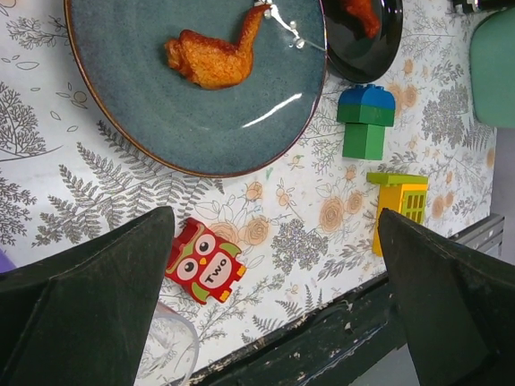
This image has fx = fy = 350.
Which way should a virtual pan shift the view, left or right, so that the blue plate at (128, 3) drifts toward the centre?
Answer:
left
Which way, right or left, would I slide the gripper in a photo edit to move it toward the owl block at (203, 265)?
Answer:
left
Turning the image 90 degrees clockwise, in which half would the blue-and-green block at (363, 139) land, bottom or top?
Answer:
bottom
Nudging the blue-and-green block at (363, 139) so it sits nearer the image's vertical centre line means moving it which way, right or left?
Answer:
left
